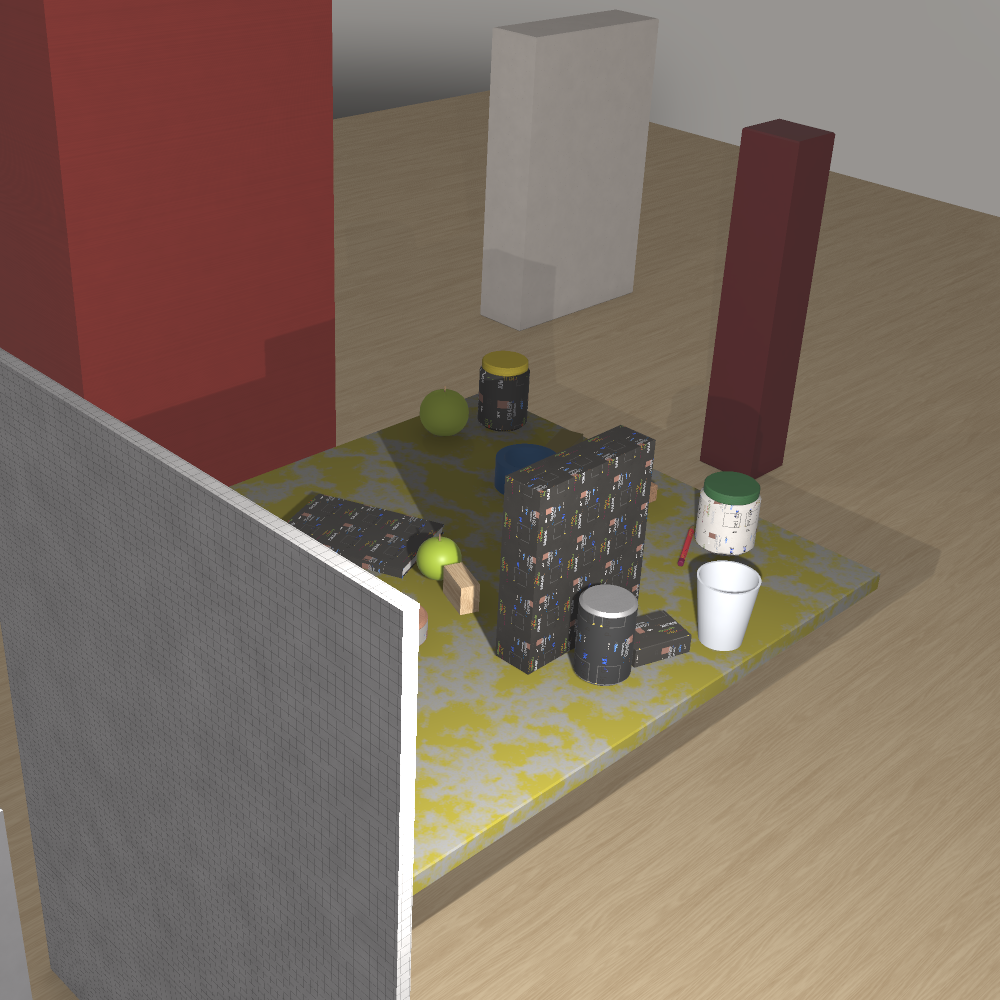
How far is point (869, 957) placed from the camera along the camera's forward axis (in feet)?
8.06

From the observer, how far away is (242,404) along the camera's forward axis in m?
3.63

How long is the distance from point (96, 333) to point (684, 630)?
6.138 feet

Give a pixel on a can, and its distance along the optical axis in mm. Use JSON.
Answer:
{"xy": [605, 634], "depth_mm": 1766}

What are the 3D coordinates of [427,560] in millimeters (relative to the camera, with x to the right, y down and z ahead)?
(-100, 84, 1977)

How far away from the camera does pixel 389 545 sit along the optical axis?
2.06 metres

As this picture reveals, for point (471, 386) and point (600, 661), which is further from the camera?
point (471, 386)

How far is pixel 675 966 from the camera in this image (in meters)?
2.42

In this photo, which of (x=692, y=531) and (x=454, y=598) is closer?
(x=454, y=598)

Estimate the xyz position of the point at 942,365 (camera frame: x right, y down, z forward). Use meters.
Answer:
(1.477, -0.449, 4.777)

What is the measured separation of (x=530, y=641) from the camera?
70.69 inches

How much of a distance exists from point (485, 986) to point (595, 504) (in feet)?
3.25

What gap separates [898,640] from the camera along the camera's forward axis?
10.883 ft

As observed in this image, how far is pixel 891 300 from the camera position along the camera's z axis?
208.68 inches

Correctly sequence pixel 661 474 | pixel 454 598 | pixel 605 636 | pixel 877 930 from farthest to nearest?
pixel 877 930 → pixel 661 474 → pixel 454 598 → pixel 605 636

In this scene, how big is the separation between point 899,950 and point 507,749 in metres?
1.15

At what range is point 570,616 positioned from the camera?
1.84 meters

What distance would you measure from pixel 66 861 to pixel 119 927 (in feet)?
0.47
